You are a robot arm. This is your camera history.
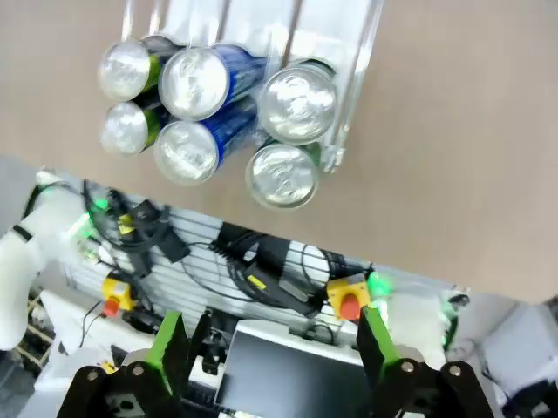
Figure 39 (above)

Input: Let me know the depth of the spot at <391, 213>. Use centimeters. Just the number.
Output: 37.9
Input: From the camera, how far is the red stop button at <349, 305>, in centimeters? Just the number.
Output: 53.3
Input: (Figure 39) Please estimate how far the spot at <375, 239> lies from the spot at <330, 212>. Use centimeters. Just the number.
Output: 7.2
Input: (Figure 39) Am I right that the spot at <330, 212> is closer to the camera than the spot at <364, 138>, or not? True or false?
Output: false
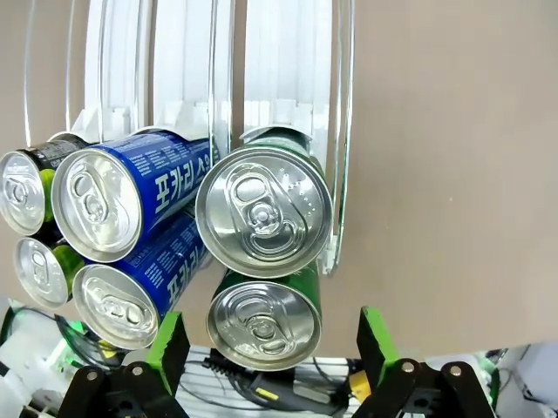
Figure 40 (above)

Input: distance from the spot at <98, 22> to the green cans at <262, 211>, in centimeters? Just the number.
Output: 24.9
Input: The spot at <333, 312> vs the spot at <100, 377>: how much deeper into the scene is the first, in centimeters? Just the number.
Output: 21.3
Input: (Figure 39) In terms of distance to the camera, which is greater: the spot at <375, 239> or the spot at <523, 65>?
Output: spot at <375, 239>
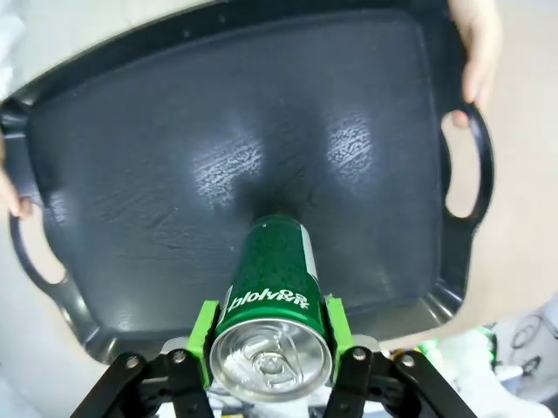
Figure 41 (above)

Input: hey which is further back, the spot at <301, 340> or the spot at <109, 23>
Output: spot at <109, 23>
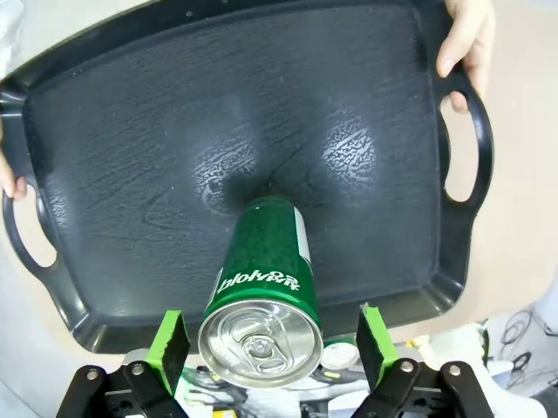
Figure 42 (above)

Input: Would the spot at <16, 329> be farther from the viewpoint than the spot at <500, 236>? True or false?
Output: true
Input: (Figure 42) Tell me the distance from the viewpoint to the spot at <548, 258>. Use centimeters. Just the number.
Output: 48.5
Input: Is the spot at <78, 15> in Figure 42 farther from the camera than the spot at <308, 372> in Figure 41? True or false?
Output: true
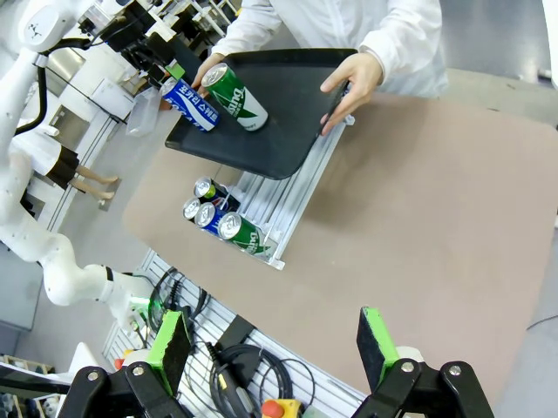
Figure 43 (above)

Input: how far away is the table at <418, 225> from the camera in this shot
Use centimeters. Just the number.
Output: 52.8
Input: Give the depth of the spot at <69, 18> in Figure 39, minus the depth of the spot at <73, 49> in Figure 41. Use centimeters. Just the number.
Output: -7.7
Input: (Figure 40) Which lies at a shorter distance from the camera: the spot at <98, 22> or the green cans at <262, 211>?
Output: green cans at <262, 211>
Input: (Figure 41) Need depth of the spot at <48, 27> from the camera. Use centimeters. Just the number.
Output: 37.0
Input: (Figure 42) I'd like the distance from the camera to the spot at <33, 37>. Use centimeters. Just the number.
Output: 35.6
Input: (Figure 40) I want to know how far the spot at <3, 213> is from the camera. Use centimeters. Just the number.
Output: 14.5
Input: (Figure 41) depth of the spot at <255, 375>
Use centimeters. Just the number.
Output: 11.4
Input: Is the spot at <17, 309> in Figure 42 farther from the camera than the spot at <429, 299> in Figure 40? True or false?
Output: true
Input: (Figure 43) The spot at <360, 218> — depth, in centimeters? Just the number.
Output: 59.3
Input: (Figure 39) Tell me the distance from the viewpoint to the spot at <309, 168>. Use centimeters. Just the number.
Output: 22.1
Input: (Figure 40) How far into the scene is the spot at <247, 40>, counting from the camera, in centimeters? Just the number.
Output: 21.5
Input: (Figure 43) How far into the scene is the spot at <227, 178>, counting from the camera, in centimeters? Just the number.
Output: 83.4
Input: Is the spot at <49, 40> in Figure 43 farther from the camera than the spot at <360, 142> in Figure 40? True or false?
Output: true
